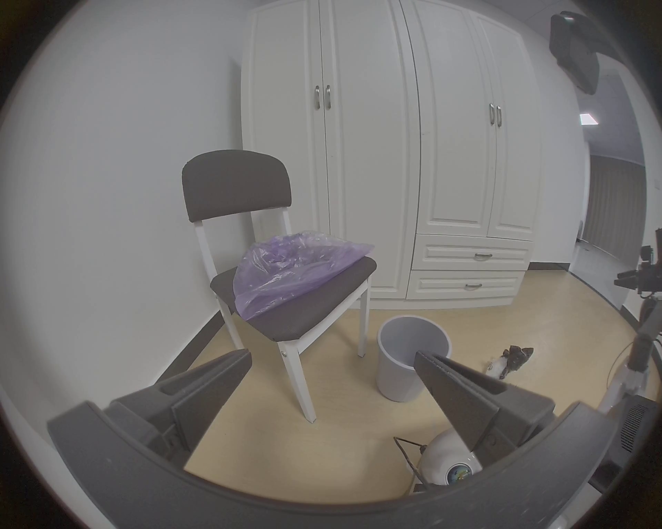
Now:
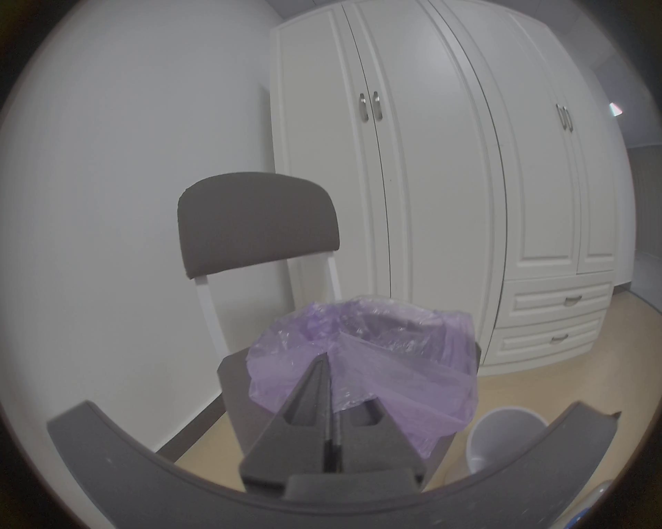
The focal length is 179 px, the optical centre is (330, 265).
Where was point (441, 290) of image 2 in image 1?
[367, 238]
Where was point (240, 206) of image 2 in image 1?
[225, 174]
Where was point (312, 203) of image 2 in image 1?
[272, 172]
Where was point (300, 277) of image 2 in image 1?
[262, 229]
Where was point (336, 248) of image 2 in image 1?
[289, 204]
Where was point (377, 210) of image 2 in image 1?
[320, 178]
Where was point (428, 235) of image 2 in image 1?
[357, 197]
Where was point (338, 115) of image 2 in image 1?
[296, 102]
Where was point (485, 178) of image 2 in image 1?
[404, 158]
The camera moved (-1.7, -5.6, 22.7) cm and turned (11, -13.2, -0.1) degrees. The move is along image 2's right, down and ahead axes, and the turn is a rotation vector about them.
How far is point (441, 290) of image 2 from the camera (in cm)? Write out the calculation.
In image 1: (367, 238)
Lens distortion: too large to triangulate
Estimated depth: about 54.1 cm
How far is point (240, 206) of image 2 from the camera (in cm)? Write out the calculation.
In image 1: (225, 174)
Lens distortion: too large to triangulate
Estimated depth: about 32.7 cm
